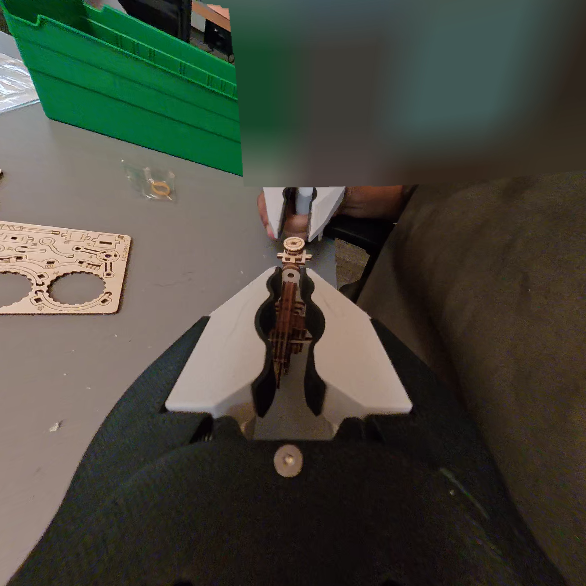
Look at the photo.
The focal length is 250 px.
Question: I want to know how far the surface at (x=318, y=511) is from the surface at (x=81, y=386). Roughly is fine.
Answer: Approximately 17cm.

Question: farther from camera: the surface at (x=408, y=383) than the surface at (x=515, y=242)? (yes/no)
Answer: No.

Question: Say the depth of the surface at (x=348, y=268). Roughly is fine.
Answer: Approximately 161cm.

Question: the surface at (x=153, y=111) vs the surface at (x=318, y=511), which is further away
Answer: The surface at (x=153, y=111).

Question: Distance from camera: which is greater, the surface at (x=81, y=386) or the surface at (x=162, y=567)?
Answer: The surface at (x=81, y=386).

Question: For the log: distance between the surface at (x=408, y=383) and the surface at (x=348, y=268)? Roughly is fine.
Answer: Approximately 159cm.

